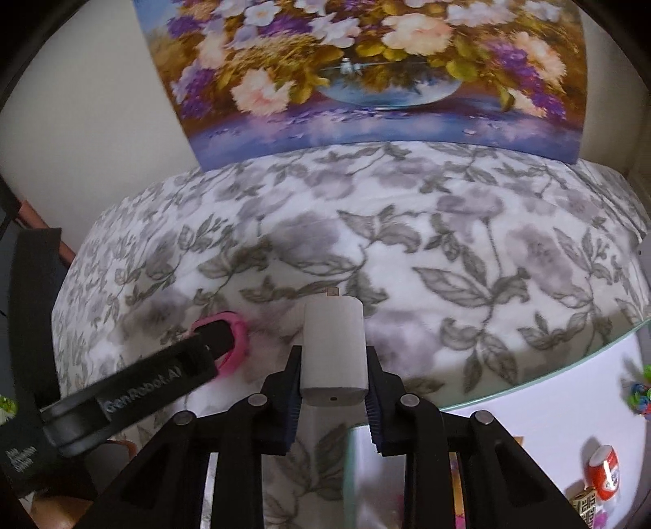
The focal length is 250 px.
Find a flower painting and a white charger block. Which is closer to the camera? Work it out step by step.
Flower painting: pixel (366, 73), depth ≈ 20.2 cm
White charger block: pixel (333, 350), depth ≈ 9.6 cm
Comparison: 9.6 < 20.2
Closer: white charger block
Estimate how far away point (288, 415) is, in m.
0.074
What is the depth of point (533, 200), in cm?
18.1
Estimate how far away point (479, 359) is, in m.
0.136
